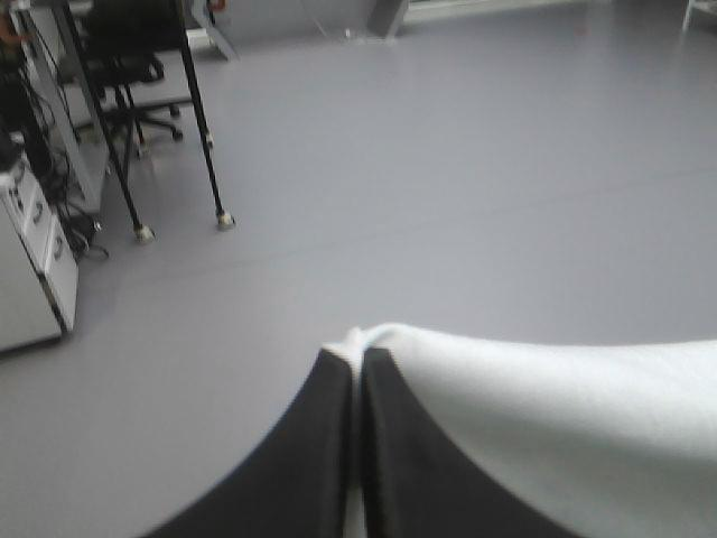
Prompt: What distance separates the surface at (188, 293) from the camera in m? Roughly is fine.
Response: 1.4 m

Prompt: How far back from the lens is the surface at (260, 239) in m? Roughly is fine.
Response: 1.5 m

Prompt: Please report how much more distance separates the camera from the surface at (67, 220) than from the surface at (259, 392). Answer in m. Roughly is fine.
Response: 0.5 m

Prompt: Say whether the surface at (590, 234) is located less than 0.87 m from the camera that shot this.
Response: No

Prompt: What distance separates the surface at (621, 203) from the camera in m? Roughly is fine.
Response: 1.5 m

